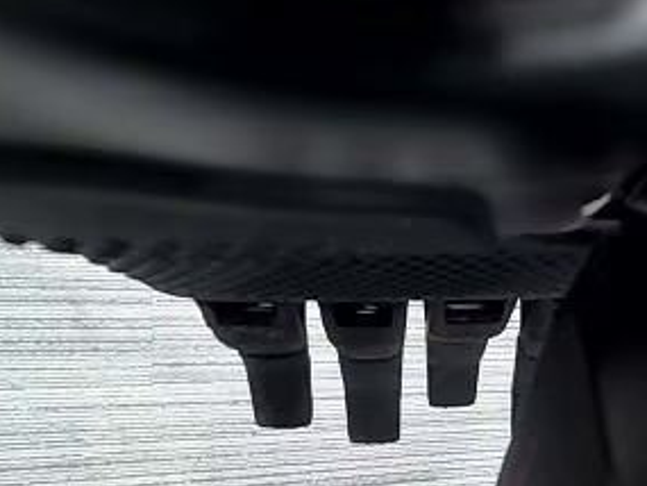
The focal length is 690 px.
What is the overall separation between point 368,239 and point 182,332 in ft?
1.787

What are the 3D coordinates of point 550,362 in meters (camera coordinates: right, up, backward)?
(0.024, -0.013, -0.071)

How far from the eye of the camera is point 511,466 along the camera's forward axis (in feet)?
0.245

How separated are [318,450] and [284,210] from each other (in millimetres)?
541

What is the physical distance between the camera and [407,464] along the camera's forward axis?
0.583 metres

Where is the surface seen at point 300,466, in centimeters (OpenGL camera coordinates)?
(-2.1, -18.8, -57.1)

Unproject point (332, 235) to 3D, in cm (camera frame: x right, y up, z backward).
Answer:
(0.1, 0.1, -7.2)

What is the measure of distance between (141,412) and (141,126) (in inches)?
21.58

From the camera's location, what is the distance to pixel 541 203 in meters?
0.062

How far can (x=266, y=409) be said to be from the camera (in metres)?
0.163

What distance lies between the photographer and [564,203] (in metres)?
0.062

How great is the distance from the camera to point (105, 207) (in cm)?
7.0

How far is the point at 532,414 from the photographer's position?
0.236 feet

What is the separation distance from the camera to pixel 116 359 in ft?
1.924

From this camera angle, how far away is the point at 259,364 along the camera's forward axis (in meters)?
0.149
